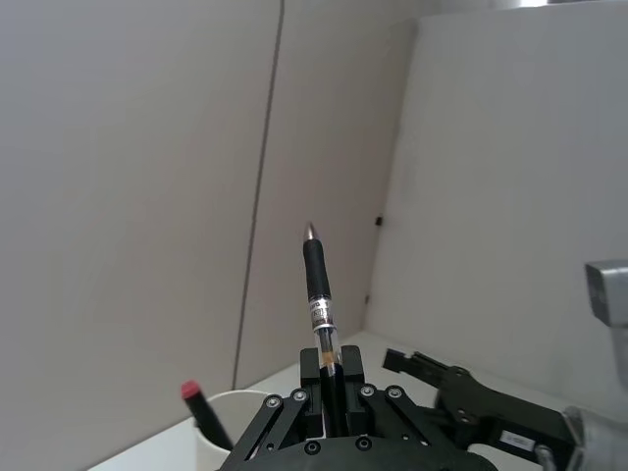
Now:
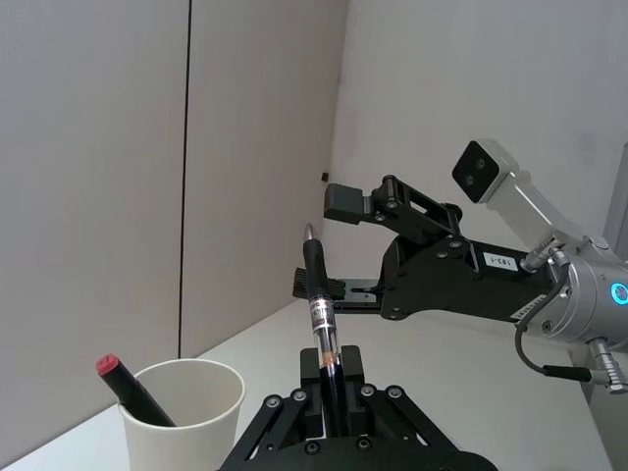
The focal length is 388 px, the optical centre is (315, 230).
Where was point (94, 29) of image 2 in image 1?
[196, 93]
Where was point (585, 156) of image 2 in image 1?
out of view
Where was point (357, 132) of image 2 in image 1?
[414, 179]
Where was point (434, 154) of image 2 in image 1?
[490, 204]
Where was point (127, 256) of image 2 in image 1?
[200, 287]
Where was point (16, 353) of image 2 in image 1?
[106, 368]
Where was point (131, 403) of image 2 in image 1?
[206, 426]
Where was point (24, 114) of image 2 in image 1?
[136, 164]
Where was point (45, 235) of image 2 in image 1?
[139, 266]
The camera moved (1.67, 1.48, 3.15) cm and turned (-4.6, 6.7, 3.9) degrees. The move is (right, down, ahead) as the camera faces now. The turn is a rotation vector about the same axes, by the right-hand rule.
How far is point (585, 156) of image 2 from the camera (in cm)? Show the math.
In image 1: out of view, so can't triangulate
Depth ≈ 64.1 cm
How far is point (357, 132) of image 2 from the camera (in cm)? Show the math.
In image 1: (414, 179)
Lens distortion: small
Corrected for the turn = (414, 179) rotated by (4.6, -6.7, -3.9) degrees = (363, 143)
Disparity in y = 143 - 132 = 11 px
Pixels from centre = 143 - 230 = -87 px
Depth = (focal length × move down - pixels from centre × move ahead) / disparity = (388 × 1.48 - (-87) × 3.15) / 11 = (574.24 - (-274.05)) / 11 = 848.29 / 11 = 77.1 cm
